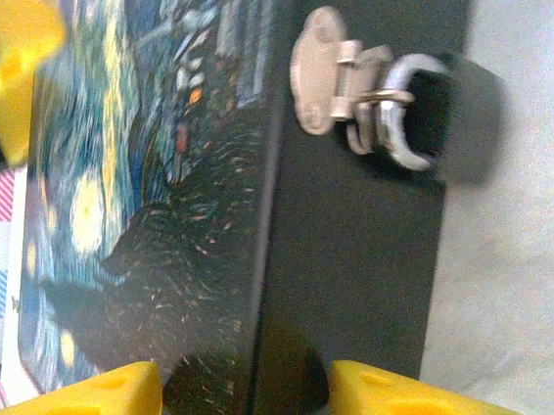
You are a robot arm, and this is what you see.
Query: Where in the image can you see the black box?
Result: column 349, row 254
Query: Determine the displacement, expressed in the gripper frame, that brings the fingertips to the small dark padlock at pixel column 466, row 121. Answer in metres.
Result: right: 0.06 m, up: 0.06 m and forward: 0.03 m
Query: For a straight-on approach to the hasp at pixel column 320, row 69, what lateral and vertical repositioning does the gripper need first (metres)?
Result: right: 0.01 m and up: 0.07 m
